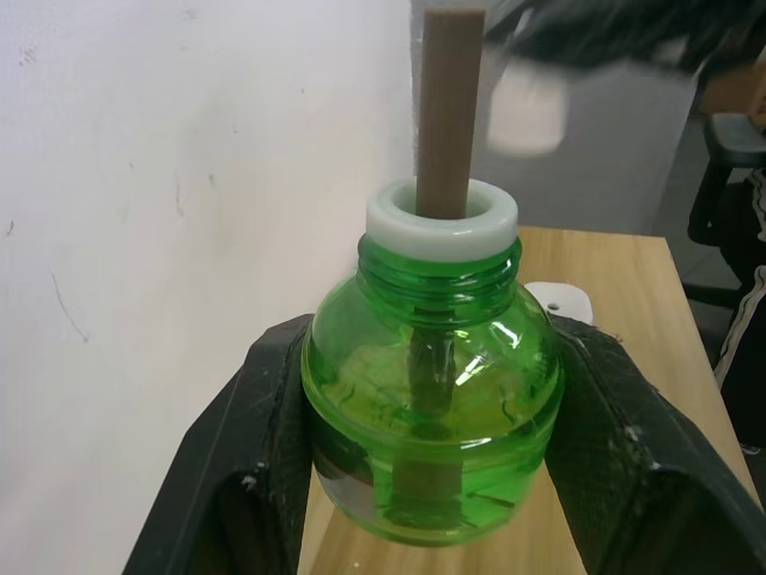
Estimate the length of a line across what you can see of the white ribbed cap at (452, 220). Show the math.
Real size ≈ 2.1 cm
Edge pixels: (366, 217), (516, 223)
Size in pixels = sqrt((516 - 366)^2 + (223 - 217)^2) = 150 px
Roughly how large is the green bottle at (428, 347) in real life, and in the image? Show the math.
Real size ≈ 5.8 cm
Edge pixels: (405, 181), (456, 542)
Size in pixels = sqrt((456 - 405)^2 + (542 - 181)^2) = 365 px
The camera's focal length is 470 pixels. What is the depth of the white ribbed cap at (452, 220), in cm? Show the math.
Distance = focal length * real size / size in pixels = 470 * 2.1 / 150 = 6.6 cm
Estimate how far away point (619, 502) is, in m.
0.061
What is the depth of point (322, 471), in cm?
7.7
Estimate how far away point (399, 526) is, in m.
0.075
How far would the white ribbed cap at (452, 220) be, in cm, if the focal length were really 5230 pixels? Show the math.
Distance = focal length * real size / size in pixels = 5230 * 2.1 / 150 = 73.2 cm
